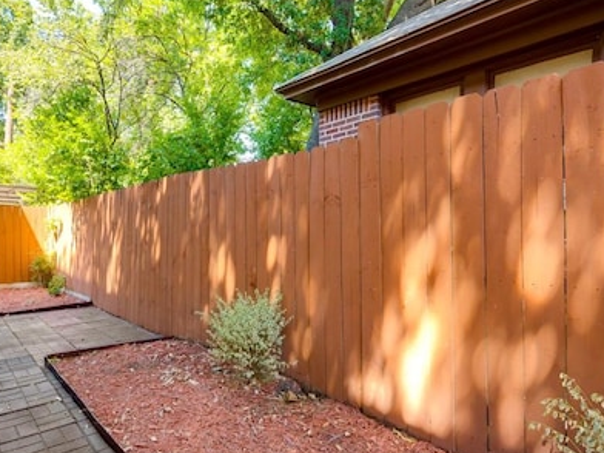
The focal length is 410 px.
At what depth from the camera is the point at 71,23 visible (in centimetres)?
1057

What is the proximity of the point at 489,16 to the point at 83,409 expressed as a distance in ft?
14.5

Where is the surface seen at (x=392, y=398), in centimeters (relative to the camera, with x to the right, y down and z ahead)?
(54, 108, 262)

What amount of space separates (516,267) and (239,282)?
2331 millimetres

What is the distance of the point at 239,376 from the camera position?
3.18m

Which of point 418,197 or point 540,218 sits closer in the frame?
point 540,218

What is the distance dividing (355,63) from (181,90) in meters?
10.2

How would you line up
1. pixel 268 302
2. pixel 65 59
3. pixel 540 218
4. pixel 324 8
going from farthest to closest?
pixel 65 59
pixel 324 8
pixel 268 302
pixel 540 218

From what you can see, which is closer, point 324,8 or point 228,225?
point 228,225

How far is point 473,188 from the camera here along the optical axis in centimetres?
231

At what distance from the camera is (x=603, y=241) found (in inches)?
75.6

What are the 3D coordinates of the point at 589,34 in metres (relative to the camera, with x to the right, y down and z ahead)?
(2.11, -1.44, 3.42)

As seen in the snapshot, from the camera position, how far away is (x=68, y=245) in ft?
25.6

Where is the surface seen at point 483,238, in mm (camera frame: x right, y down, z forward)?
(917, 64, 2268)

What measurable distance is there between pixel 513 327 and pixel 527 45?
2.60m

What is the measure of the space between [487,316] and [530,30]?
260 cm

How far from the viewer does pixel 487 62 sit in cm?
395

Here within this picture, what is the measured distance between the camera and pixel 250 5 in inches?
321

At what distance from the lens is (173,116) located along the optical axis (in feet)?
45.4

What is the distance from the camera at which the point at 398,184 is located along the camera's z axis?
8.64ft

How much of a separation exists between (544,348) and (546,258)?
42cm

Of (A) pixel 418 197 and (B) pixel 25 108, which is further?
(B) pixel 25 108

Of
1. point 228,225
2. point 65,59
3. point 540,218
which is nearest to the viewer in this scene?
point 540,218
